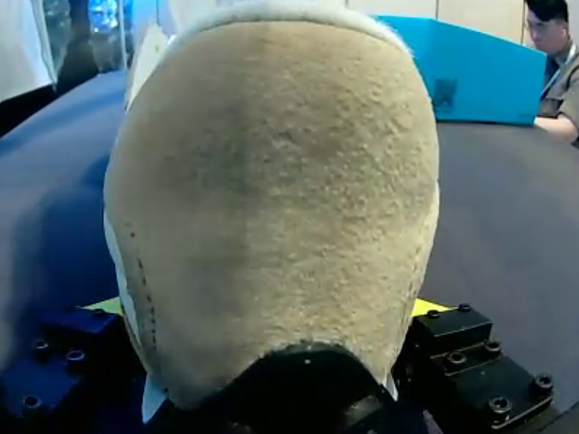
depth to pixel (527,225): 19.3 centimeters
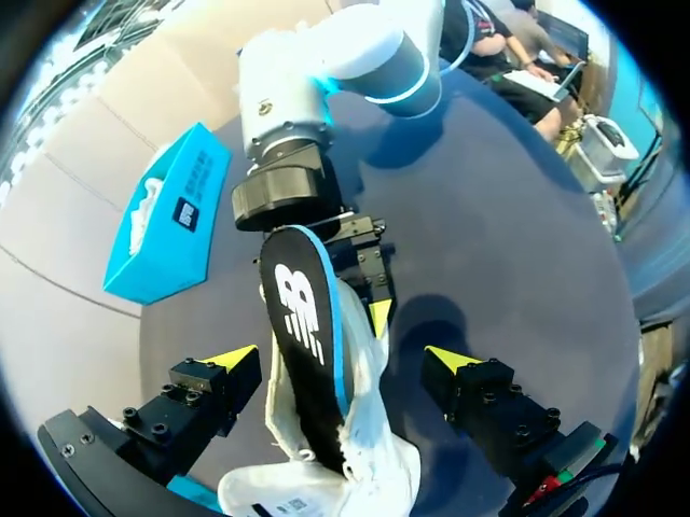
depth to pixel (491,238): 21.8 centimeters
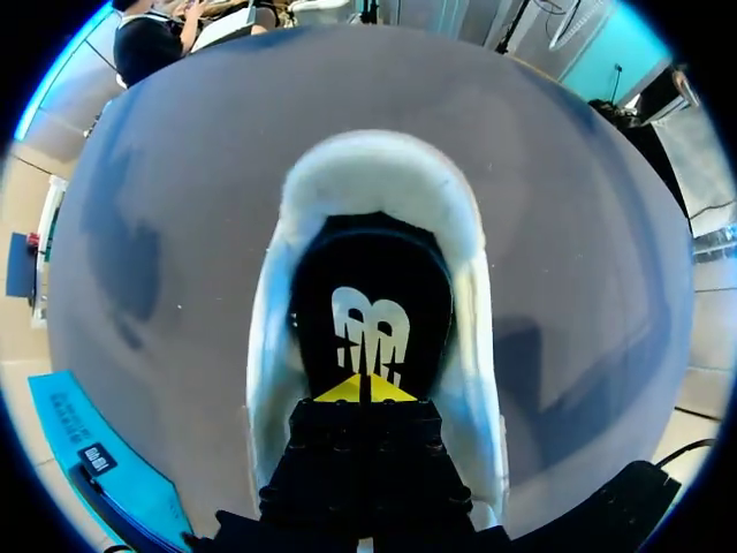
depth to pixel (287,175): 16.9 centimeters
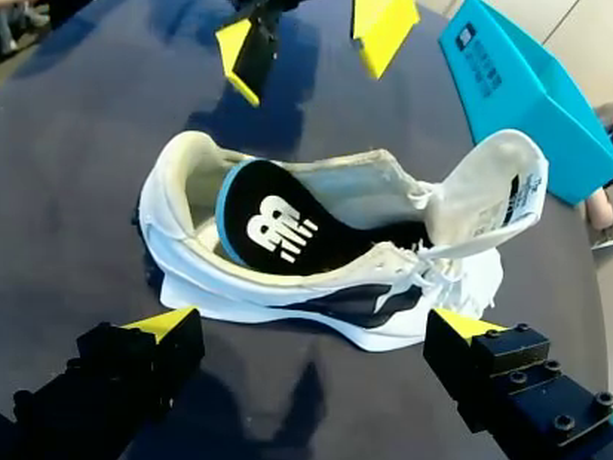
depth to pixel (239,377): 19.8 centimeters
